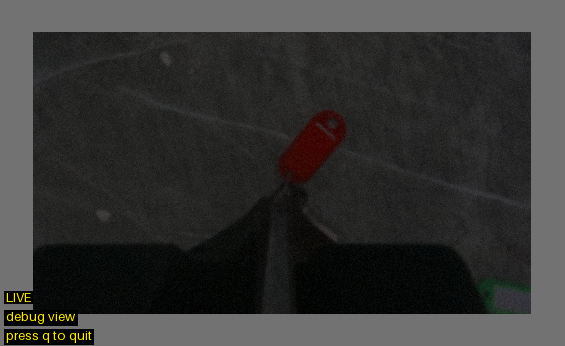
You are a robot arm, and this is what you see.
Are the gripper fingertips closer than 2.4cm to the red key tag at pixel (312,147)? nope
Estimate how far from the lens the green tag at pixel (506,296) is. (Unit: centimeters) 17.1cm
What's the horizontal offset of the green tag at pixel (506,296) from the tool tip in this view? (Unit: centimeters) right: 15.5cm
